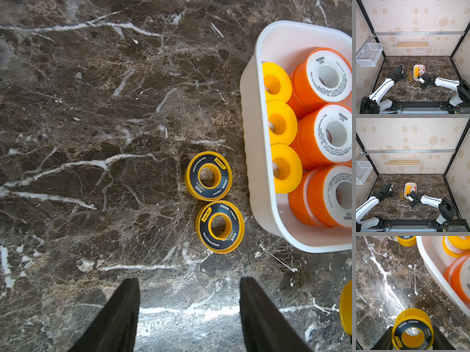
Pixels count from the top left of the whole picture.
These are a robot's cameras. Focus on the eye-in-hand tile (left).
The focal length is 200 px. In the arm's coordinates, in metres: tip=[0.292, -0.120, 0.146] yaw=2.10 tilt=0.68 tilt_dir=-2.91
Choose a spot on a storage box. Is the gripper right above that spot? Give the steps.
Storage box: pixel (252, 182)
Going straight down, the gripper lands at: (160, 243)
Gap right in the image: about 0.106 m
Gap up in the image: about 0.065 m
Image right, in the arm's axes = (cos(yaw), sin(yaw)) = (cos(2.10), sin(2.10)) = (-0.505, 0.863)
Image up, in the arm's axes = (-sin(yaw), cos(yaw)) = (-0.863, -0.505)
Move = gap right * image right + gap up * image up = 0.106 * (-0.505, 0.863) + 0.065 * (-0.863, -0.505) = (-0.110, 0.059) m
New position = tip + move = (0.292, -0.120) + (-0.110, 0.059) = (0.182, -0.061) m
Distance to move = sqrt((-0.110)^2 + 0.059^2) = 0.125 m
Lined up (within 0.02 m)? 0.125 >= 0.02, so no
